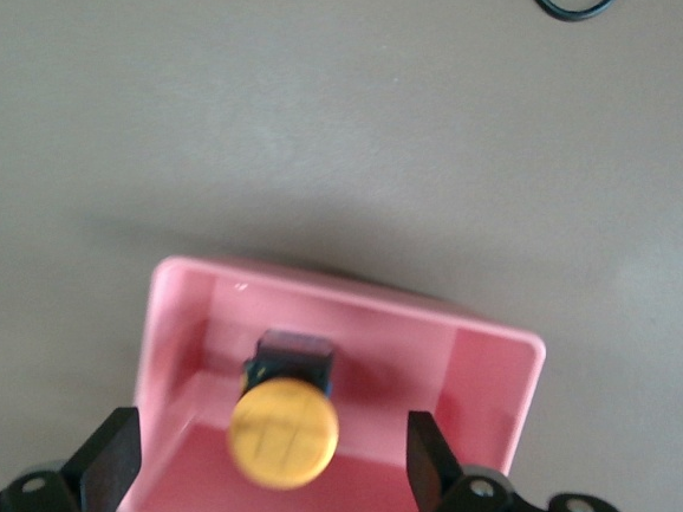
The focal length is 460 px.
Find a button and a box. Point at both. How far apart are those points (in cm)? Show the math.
Button: at (283, 433), depth ≈ 15.9 cm
Box: at (482, 384), depth ≈ 20.1 cm
Gap in the image plane ≈ 8.6 cm
Depth gap = 20.1 - 15.9 = 4.2 cm
Straight-line distance = √(gap in the image plane² + depth gap²) = √(8.6² + 4.2²) = 9.6 cm
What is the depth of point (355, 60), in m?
0.219
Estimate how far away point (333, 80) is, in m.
0.220
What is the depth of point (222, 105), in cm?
22.3
